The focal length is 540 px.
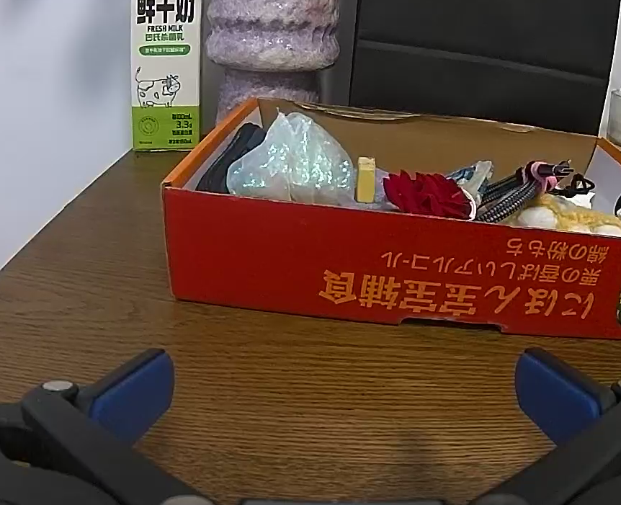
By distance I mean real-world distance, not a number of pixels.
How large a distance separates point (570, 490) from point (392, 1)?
47.3cm

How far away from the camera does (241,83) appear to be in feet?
1.638

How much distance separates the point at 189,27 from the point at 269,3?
0.310 feet

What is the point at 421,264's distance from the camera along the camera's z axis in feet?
0.898

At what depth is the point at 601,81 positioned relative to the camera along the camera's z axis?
453 millimetres

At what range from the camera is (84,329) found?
27.9 centimetres

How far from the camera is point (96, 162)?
0.668m

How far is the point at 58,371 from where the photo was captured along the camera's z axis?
24.7 cm

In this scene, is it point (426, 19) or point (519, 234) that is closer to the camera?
point (519, 234)

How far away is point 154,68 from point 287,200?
318 millimetres

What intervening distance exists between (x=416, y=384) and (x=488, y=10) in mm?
367

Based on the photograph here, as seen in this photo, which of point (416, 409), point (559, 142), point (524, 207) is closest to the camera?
point (416, 409)

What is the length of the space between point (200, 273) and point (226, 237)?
0.030 meters

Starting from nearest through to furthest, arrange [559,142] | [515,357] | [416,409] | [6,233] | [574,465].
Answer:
[574,465], [416,409], [515,357], [559,142], [6,233]

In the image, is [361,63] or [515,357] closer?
[515,357]

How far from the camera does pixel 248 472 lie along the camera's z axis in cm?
20.6

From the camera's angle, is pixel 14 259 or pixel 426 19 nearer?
pixel 14 259

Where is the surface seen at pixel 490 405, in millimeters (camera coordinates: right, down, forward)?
(86, 75, 243)

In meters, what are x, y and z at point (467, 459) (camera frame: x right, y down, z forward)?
(0.066, 0.090, 0.214)

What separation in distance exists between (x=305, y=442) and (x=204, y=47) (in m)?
0.427

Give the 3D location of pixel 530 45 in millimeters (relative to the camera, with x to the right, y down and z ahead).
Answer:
(208, -196, 455)

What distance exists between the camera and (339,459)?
0.703ft

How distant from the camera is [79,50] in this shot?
600 millimetres
